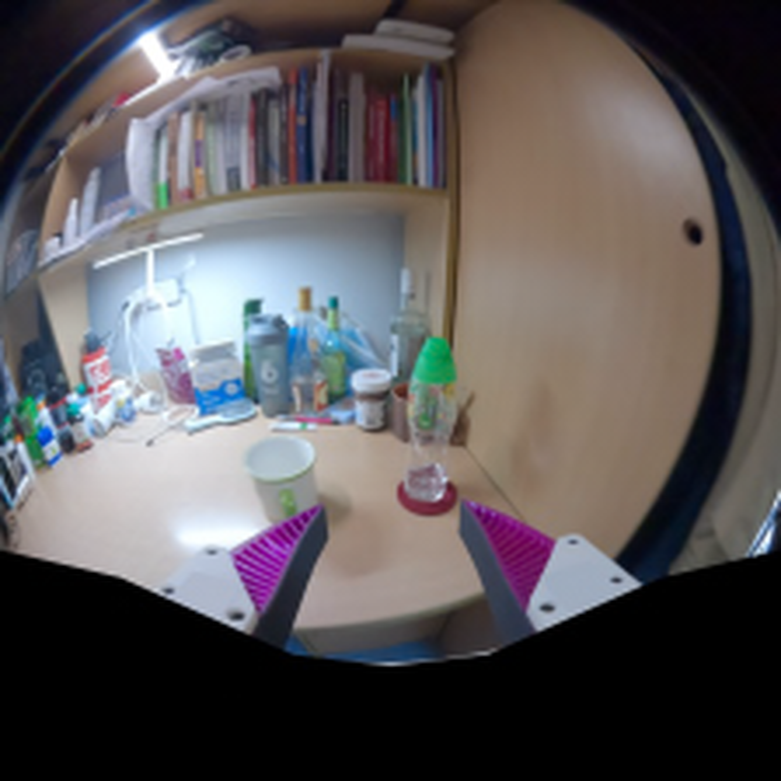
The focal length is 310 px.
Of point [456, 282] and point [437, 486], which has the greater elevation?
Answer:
point [456, 282]
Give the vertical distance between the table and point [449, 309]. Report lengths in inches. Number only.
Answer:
9.5
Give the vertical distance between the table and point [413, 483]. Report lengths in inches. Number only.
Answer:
1.4
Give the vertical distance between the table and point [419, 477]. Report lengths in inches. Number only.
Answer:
2.0
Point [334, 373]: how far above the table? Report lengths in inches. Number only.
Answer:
3.1
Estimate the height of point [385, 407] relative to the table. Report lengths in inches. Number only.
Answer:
2.0
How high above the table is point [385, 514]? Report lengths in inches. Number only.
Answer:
0.0
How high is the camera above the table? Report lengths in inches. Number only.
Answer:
12.8
